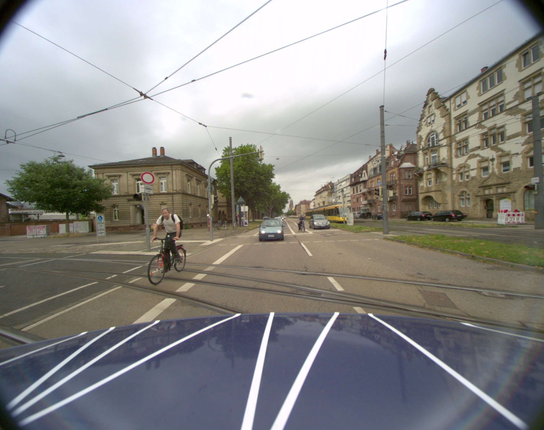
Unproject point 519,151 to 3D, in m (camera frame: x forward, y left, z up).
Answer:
(20.76, -26.82, 7.14)

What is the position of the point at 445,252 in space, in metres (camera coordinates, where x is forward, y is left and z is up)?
(6.96, -6.28, -1.30)

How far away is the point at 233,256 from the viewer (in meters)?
8.44

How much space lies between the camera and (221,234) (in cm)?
1957

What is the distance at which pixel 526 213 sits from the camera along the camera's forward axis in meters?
20.4

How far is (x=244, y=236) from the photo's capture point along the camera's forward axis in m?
17.4

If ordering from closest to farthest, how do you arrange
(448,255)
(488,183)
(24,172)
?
1. (448,255)
2. (24,172)
3. (488,183)

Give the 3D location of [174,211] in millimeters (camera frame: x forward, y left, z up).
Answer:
(27458, 14128, 774)

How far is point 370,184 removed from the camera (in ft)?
182

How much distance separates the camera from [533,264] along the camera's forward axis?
510 cm

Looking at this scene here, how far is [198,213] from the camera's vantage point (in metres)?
32.4

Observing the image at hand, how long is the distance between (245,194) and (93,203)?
921 inches

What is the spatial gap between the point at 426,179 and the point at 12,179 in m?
53.1

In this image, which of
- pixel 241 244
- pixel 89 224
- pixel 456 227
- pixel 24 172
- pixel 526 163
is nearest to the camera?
pixel 241 244

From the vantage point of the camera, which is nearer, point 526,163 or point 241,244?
point 241,244

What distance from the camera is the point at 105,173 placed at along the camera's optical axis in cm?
2791

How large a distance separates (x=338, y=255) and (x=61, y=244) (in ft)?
74.1

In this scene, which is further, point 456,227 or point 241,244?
point 456,227

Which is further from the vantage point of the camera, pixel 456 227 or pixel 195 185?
pixel 195 185

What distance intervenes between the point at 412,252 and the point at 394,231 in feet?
30.6

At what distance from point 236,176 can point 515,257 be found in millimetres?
34120

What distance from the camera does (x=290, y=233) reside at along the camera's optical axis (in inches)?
745

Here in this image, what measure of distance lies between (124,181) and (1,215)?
43929mm
